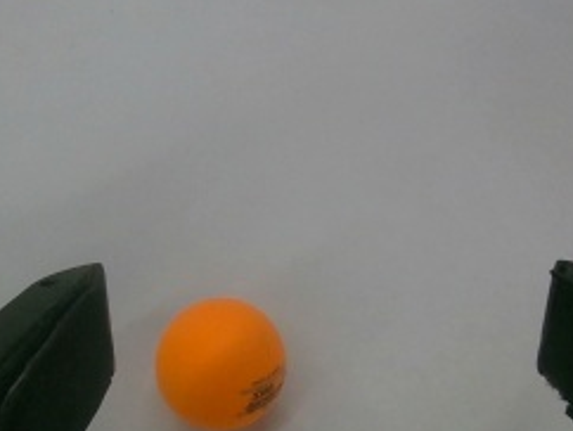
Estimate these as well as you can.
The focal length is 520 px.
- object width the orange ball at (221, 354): 0.04 meters.
